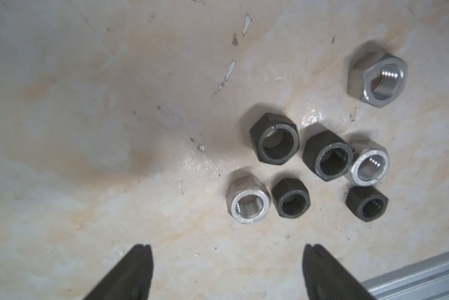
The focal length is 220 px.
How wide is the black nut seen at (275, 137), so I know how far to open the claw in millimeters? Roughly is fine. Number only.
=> 24
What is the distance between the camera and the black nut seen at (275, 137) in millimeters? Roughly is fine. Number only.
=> 120
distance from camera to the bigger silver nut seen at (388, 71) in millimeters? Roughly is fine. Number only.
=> 112
